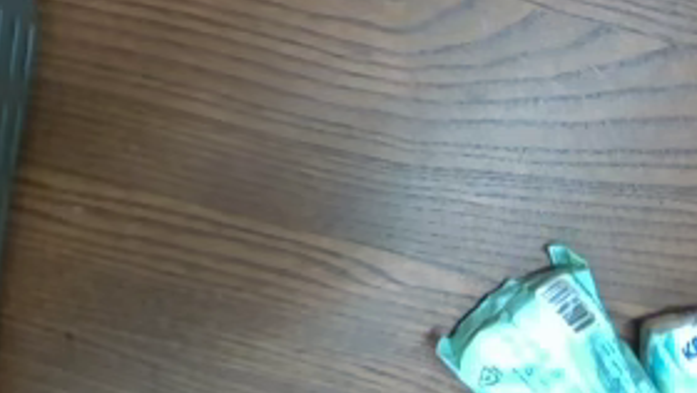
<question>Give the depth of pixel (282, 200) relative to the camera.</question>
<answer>372 mm</answer>
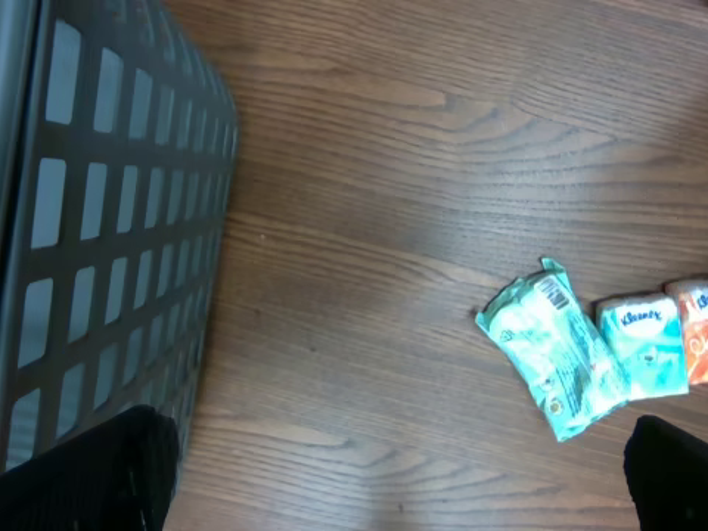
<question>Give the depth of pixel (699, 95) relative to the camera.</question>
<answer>334 mm</answer>
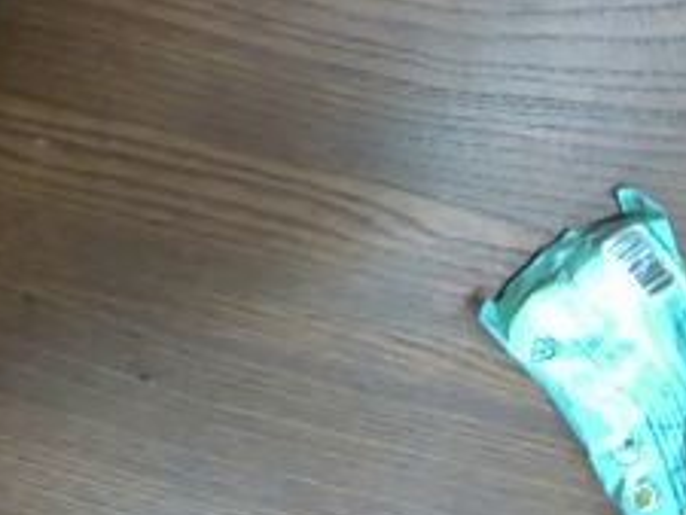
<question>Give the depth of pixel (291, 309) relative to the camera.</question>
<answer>383 mm</answer>
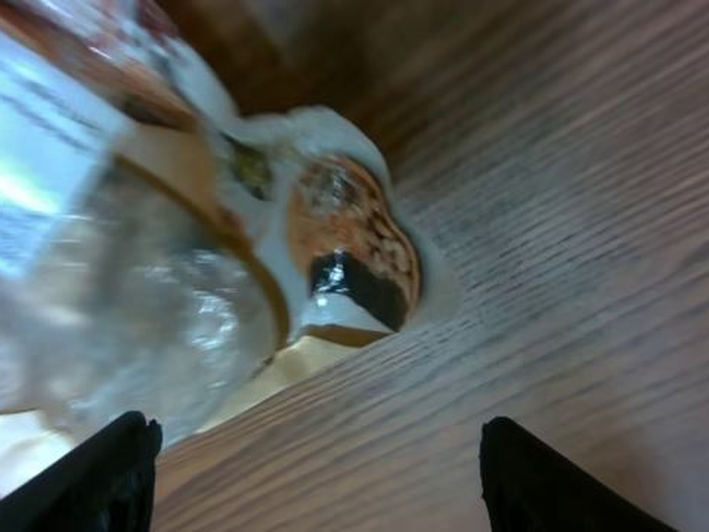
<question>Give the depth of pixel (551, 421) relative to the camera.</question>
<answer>172 mm</answer>
